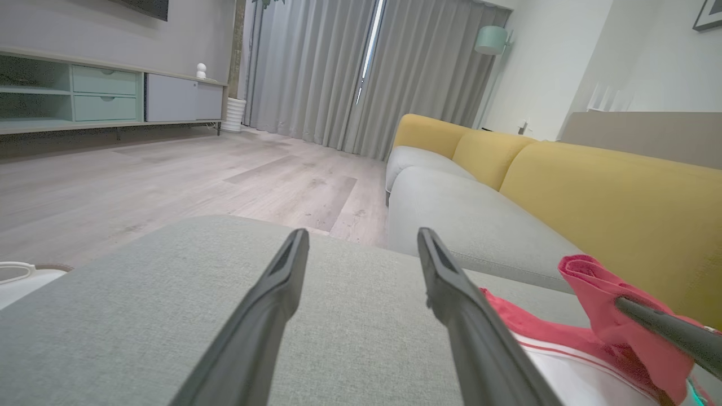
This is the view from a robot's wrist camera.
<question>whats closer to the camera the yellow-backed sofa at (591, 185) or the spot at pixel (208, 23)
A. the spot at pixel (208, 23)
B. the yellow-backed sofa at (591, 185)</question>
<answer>B</answer>
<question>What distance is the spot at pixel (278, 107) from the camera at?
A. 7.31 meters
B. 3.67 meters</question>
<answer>B</answer>
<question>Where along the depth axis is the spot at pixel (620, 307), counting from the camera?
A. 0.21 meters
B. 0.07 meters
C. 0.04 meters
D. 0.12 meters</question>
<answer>A</answer>
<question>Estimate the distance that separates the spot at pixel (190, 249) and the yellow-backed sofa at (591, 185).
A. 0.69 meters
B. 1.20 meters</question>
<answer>B</answer>
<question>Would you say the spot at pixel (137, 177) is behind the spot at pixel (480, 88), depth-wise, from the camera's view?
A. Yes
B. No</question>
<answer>B</answer>
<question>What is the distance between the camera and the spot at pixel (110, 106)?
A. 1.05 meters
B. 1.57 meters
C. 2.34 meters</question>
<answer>B</answer>
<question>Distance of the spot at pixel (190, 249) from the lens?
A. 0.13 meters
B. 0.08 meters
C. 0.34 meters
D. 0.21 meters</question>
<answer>C</answer>
